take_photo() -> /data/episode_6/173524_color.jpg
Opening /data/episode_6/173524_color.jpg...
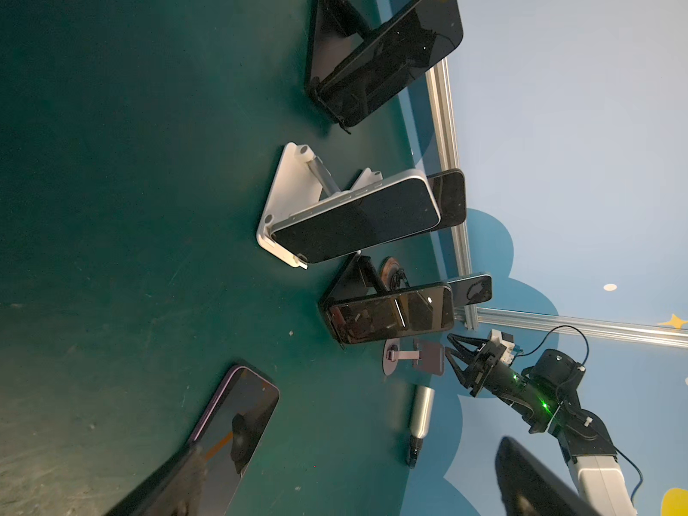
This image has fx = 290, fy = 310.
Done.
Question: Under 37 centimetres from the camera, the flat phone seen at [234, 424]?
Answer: Yes

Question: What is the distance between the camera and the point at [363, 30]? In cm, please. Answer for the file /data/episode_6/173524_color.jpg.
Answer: 34.2

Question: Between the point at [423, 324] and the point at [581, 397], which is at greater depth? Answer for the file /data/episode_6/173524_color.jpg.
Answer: point at [581, 397]

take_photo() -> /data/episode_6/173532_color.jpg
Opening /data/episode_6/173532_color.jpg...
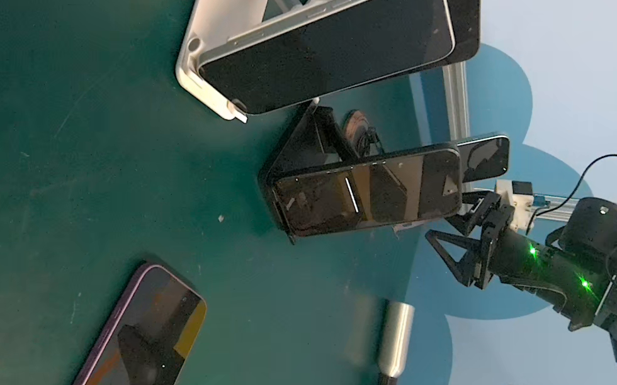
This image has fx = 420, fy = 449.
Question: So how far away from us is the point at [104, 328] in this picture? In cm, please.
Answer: 23.3

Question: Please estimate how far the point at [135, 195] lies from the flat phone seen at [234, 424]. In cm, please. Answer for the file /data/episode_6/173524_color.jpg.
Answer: 19.0

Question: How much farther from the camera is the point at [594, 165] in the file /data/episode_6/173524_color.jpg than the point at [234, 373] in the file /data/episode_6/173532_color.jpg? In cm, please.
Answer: 17.3

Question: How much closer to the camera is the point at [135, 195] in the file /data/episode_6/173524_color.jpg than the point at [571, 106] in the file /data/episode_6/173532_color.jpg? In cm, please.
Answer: 54.7

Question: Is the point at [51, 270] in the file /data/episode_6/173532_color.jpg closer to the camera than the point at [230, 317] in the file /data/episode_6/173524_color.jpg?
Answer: Yes

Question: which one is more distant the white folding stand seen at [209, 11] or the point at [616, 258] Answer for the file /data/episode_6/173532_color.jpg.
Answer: point at [616, 258]

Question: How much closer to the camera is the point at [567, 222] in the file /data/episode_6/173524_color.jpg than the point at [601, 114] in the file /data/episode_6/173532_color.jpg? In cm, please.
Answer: 11.1

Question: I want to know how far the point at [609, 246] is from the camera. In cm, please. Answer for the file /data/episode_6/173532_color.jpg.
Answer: 47.7

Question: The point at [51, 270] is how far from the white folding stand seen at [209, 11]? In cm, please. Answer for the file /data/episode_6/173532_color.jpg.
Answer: 16.9

